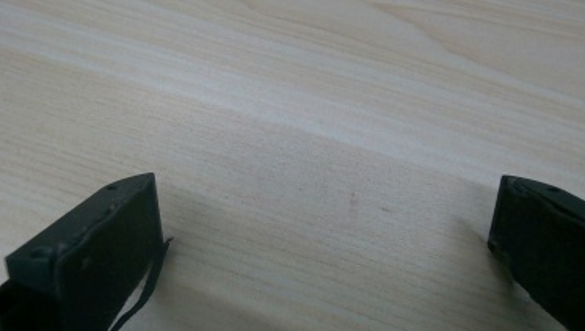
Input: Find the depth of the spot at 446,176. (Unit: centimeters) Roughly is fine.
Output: 11
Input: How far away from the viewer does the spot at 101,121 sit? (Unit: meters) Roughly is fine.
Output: 0.12
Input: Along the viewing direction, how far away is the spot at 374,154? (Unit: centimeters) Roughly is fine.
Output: 11
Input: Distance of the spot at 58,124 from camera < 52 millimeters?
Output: no
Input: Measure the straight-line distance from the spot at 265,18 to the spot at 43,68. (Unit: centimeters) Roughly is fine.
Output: 9
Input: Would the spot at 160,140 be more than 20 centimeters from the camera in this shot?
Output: no
